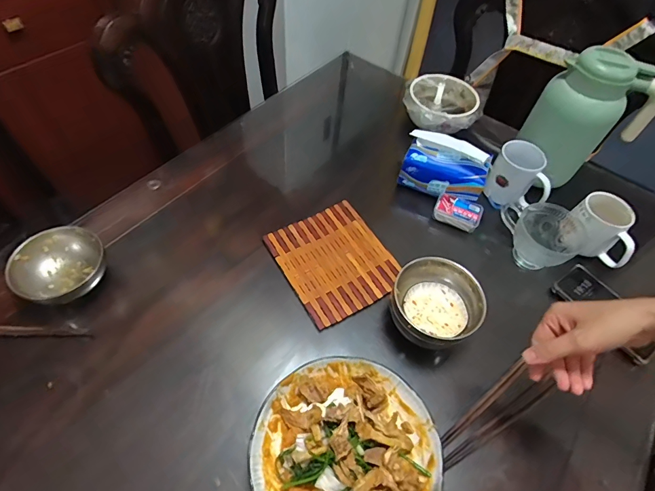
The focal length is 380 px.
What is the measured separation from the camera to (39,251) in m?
0.59

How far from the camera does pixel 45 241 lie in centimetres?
59.6

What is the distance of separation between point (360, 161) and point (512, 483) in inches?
37.33

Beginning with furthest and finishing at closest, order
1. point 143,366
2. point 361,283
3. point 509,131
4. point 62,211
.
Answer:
point 62,211, point 509,131, point 361,283, point 143,366

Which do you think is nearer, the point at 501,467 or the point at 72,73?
the point at 501,467

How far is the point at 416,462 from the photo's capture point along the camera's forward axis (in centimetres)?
47.0

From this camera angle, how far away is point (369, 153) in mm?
1191

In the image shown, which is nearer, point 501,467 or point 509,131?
point 501,467

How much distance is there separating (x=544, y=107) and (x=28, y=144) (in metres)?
1.38

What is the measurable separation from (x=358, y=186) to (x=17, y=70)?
1.00m

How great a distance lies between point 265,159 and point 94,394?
1541 mm

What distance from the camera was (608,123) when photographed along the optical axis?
722 millimetres

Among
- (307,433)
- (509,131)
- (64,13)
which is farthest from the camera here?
(64,13)

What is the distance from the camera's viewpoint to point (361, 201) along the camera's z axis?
1.27 meters

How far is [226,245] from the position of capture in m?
0.66

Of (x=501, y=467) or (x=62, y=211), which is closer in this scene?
(x=501, y=467)

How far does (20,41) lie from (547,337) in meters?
1.41

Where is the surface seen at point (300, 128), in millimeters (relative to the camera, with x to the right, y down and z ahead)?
(-125, -542, 1773)

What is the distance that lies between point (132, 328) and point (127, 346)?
3.1 centimetres

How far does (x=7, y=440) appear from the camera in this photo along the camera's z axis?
496mm

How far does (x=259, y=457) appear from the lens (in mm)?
449

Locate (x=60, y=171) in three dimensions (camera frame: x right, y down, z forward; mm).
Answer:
(-845, -235, 1214)

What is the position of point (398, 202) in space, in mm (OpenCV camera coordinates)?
(154, -93, 829)
